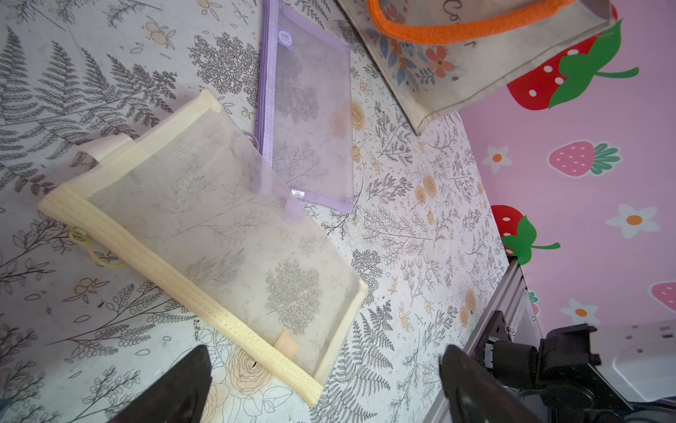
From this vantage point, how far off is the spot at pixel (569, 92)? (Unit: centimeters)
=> 47.0
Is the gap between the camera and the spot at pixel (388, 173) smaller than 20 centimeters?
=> no
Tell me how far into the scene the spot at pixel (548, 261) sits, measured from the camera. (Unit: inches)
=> 22.1
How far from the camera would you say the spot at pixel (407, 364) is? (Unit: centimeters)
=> 28.4
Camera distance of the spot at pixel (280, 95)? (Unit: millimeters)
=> 249
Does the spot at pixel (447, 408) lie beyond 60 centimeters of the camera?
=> no
